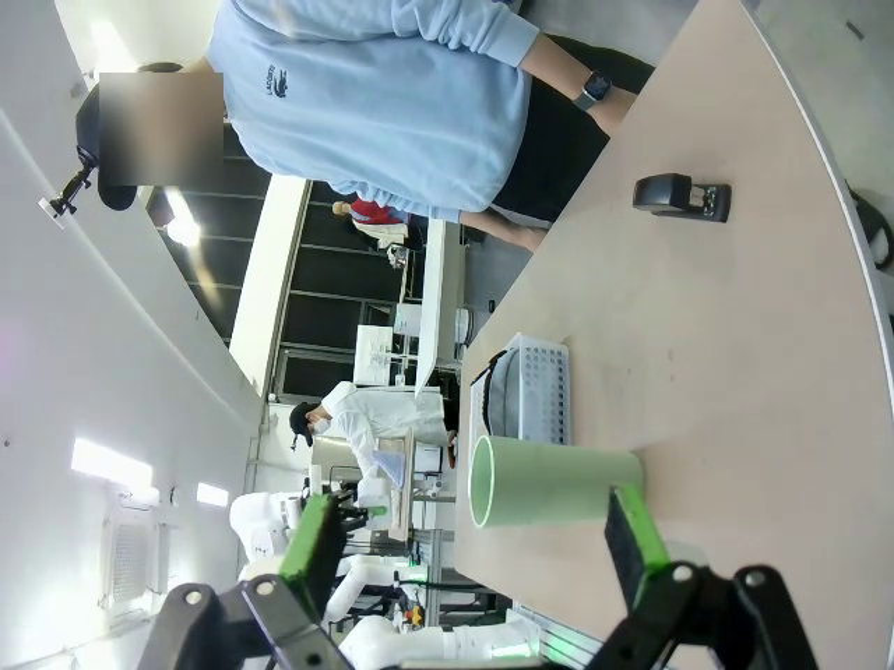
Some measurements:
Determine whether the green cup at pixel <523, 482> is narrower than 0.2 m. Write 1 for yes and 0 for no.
1
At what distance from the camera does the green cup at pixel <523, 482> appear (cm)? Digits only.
42.5
